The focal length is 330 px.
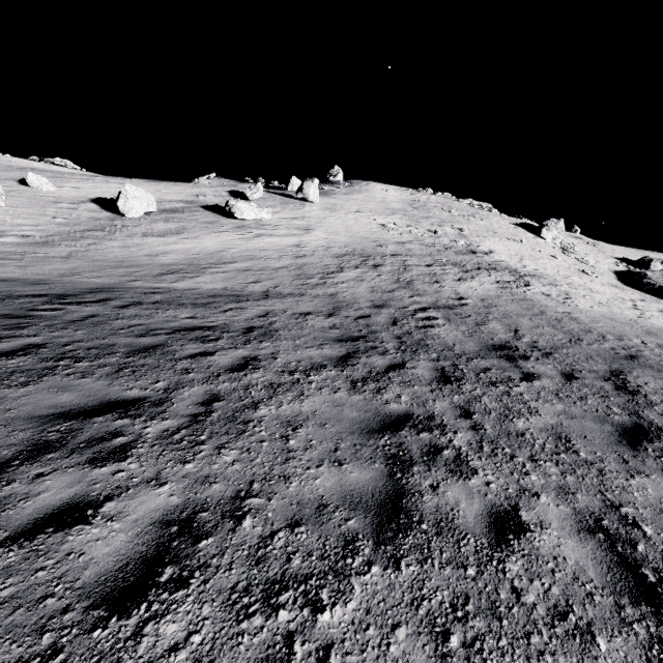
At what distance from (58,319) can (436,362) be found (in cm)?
923

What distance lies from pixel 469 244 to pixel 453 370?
98.7 ft

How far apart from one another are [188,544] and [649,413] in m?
7.97

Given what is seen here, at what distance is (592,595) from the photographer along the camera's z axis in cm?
272

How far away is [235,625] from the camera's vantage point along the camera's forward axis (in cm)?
224

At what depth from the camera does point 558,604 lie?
2.62 meters

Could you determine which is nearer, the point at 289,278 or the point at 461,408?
the point at 461,408

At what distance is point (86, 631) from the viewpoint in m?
2.12

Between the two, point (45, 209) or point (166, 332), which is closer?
point (166, 332)

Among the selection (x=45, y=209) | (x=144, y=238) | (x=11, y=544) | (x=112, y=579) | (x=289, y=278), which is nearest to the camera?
(x=112, y=579)

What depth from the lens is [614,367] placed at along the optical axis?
872 centimetres

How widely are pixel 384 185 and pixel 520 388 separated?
59535 mm

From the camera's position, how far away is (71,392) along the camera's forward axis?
491cm

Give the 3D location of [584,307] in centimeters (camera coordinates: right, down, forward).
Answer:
(1227, -118, 1606)

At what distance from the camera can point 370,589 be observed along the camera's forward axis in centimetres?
257

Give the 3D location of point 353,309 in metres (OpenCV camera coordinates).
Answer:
(0.80, -0.80, 11.98)

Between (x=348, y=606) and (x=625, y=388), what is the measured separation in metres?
8.05

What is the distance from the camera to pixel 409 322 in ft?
36.0

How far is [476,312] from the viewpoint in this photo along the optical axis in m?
13.0

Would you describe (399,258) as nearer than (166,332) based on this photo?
No

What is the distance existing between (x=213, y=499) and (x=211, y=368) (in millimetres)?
3301

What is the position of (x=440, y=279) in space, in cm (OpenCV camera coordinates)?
(583, -279, 1769)

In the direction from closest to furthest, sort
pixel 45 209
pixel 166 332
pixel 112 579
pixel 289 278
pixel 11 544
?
pixel 112 579, pixel 11 544, pixel 166 332, pixel 289 278, pixel 45 209
